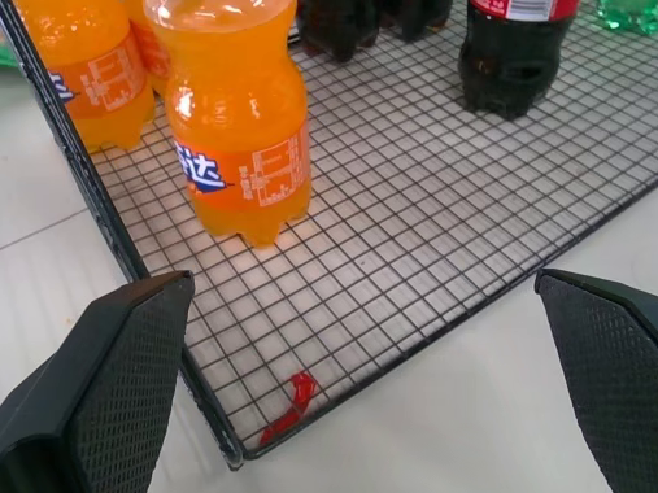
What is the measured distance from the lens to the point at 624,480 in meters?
0.077

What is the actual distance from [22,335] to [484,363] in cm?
20.5

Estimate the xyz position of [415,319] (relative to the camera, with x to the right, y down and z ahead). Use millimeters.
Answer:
(39, 33, 232)

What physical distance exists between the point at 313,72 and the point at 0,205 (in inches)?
8.58

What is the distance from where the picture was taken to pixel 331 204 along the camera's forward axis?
28.2cm

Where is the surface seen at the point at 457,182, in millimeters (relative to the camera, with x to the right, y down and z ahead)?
(72, -36, 289)

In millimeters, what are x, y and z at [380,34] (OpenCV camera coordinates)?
(40, -165, 396)

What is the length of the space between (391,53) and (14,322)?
299mm

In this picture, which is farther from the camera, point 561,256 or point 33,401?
point 561,256

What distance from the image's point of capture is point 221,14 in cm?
17.7

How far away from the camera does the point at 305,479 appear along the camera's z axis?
0.619 ft

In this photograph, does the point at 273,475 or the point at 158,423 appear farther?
the point at 273,475

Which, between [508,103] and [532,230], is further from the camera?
[508,103]

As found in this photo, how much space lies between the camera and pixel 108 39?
10.45 inches

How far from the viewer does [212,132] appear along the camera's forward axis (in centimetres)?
20.6

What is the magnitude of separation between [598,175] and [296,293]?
0.600ft

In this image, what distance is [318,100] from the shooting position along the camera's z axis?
13.49 inches

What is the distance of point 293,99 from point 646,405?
176mm

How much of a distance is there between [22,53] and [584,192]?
0.877 feet

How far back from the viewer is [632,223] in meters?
0.263

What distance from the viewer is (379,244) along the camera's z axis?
0.261 meters

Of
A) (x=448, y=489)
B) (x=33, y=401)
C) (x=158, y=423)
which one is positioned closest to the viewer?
(x=33, y=401)

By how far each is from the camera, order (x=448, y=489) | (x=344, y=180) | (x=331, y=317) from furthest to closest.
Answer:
(x=344, y=180) > (x=331, y=317) > (x=448, y=489)
